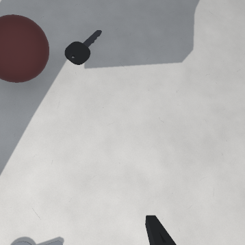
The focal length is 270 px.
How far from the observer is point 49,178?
24.9 centimetres

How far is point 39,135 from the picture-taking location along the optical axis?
0.853ft

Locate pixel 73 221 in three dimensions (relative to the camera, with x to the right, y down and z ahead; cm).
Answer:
(-4.5, 9.1, 24.3)

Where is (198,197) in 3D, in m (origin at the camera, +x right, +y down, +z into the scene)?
(0.075, 0.075, 0.280)

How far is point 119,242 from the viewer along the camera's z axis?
0.811ft

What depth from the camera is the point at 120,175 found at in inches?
10.54

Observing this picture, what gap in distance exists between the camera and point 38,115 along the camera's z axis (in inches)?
10.49

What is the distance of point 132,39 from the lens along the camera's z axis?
32.7 centimetres

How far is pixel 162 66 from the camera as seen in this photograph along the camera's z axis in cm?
32.4

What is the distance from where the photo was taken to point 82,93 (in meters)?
0.287

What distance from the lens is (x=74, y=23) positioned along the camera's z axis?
314mm

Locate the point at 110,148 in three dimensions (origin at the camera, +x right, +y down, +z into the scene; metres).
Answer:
(-0.013, 0.026, 0.274)
